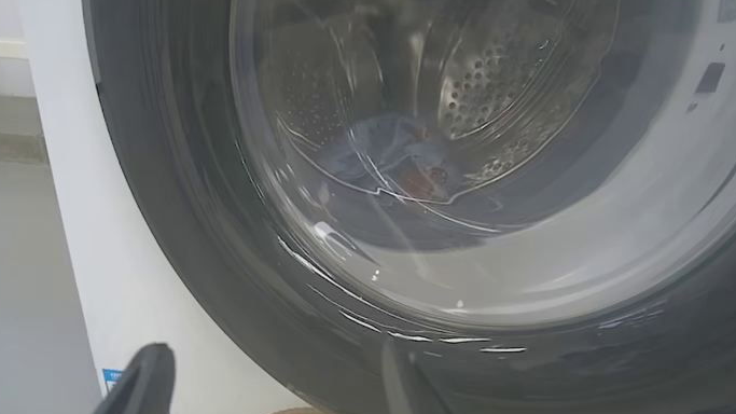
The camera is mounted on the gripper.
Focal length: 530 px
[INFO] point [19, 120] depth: 97 centimeters
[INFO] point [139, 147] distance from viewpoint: 35 centimeters
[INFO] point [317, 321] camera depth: 41 centimeters
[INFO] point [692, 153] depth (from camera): 44 centimeters
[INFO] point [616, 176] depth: 45 centimeters
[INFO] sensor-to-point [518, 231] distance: 47 centimeters
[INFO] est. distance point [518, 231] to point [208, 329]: 29 centimeters
